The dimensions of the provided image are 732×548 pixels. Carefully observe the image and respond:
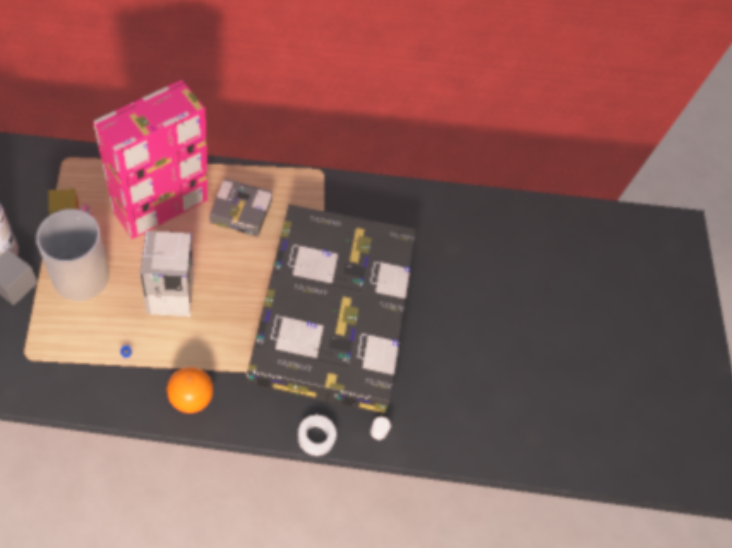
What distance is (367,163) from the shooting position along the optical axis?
1.74 meters

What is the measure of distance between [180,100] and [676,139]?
2082 millimetres

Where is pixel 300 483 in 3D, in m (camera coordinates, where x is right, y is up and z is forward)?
(-0.163, -0.526, 2.033)

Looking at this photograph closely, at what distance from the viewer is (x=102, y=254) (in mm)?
1135

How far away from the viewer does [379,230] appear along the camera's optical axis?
1.26 meters

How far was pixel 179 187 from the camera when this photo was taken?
121.9 cm

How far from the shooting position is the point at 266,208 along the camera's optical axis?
4.193 ft

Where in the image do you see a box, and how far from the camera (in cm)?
(333,309), 117.8 cm

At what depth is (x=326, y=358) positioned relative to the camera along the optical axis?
3.731ft

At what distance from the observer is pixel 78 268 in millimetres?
1099

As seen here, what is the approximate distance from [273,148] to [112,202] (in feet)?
1.75

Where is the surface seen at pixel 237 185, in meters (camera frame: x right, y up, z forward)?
(-0.205, 0.142, 1.291)

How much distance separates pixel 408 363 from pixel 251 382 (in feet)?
0.77

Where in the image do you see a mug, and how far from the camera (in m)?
(71, 244), 1.191 m

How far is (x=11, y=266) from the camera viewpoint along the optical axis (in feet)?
3.72

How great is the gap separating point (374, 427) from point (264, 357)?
0.582ft
